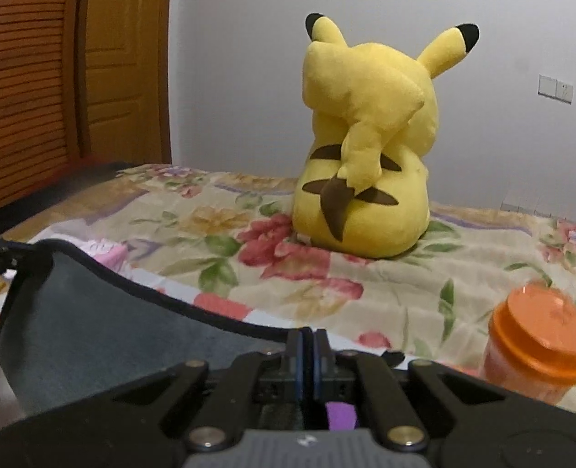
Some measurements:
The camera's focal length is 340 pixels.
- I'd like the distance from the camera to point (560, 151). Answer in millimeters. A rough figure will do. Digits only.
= 1093
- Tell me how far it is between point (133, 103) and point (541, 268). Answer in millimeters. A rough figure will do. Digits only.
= 1845
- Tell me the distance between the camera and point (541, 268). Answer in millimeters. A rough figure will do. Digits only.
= 498
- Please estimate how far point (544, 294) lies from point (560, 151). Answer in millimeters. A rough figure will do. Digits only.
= 1422
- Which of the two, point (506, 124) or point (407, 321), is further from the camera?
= point (506, 124)
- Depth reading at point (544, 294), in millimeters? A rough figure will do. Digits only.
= 180
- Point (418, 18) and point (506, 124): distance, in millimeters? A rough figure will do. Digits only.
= 590
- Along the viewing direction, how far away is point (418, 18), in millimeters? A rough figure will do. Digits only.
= 1158
